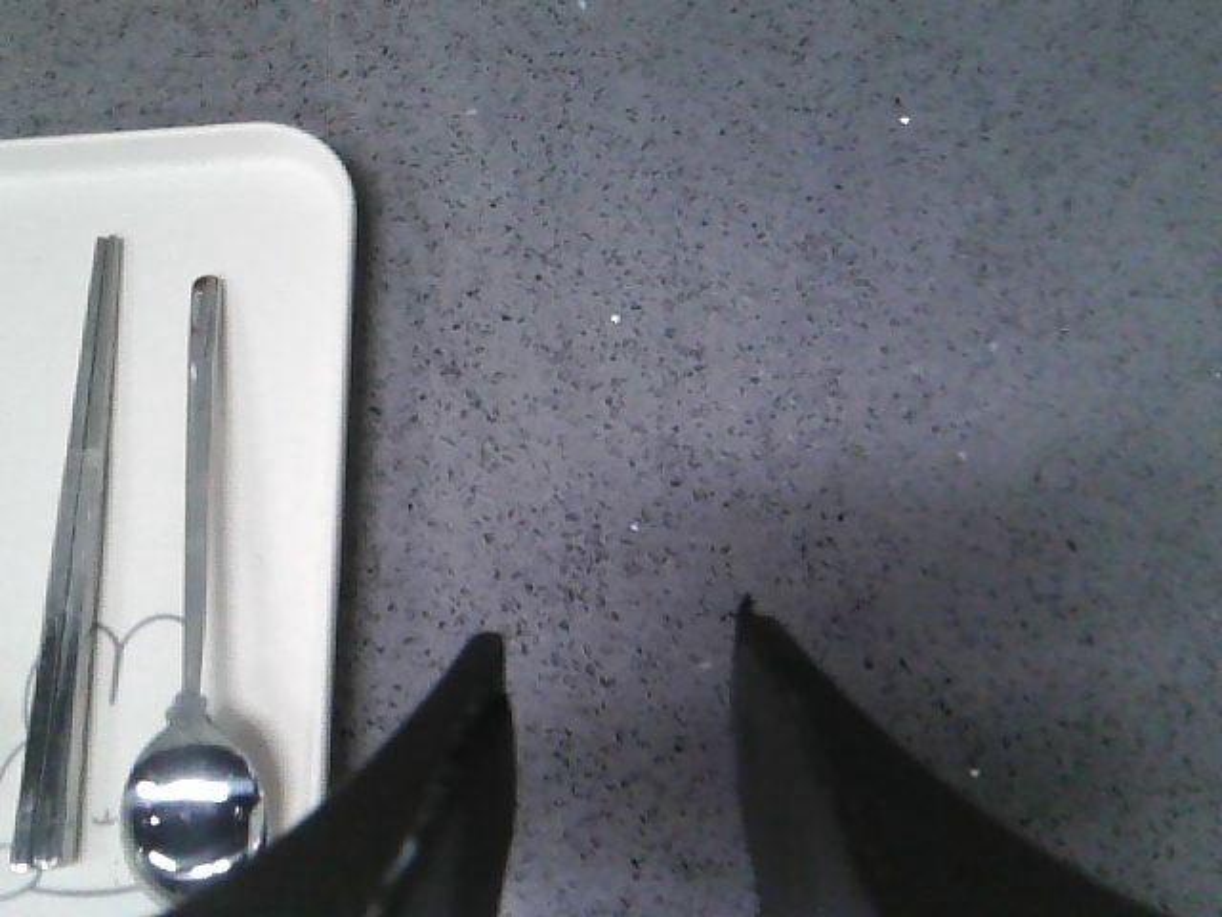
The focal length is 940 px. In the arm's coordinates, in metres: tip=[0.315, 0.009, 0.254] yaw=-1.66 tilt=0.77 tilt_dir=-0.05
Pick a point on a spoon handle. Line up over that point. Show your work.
Spoon handle: at (205, 291)
Spot straight below the gripper: (650, 772)
Offset right in the image: about -0.135 m
Offset up in the image: about 0.146 m
Image right, in the arm's axes = (cos(yaw), sin(yaw)) = (cos(-1.66), sin(-1.66)) = (-0.089, -0.996)
Image up, in the arm's axes = (-sin(yaw), cos(yaw)) = (0.996, -0.089)
Move = offset right * image right + offset up * image up = -0.135 * (-0.089, -0.996) + 0.146 * (0.996, -0.089) = (0.157, 0.121) m
Target = tip + move = (0.315, 0.009) + (0.157, 0.121) = (0.472, 0.130) m
Distance to move = sqrt(0.157^2 + 0.121^2) = 0.198 m
Lined up to begin with (within 0.02 m)? 0.198 >= 0.02, so no
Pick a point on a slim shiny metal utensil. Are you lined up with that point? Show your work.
Slim shiny metal utensil: at (52, 772)
Spot straight below the gripper: (650, 772)
Offset right in the image: about -0.156 m
Offset up in the image: about 0.003 m
Image right, in the arm's axes = (cos(yaw), sin(yaw)) = (cos(-1.66), sin(-1.66)) = (-0.089, -0.996)
Image up, in the arm's axes = (-sin(yaw), cos(yaw)) = (0.996, -0.089)
Move = offset right * image right + offset up * image up = -0.156 * (-0.089, -0.996) + 0.003 * (0.996, -0.089) = (0.017, 0.155) m
Target = tip + move = (0.315, 0.009) + (0.017, 0.155) = (0.332, 0.164) m
Distance to move = sqrt(0.017^2 + 0.155^2) = 0.156 m
Lined up (within 0.02 m)? 0.156 >= 0.02, so no
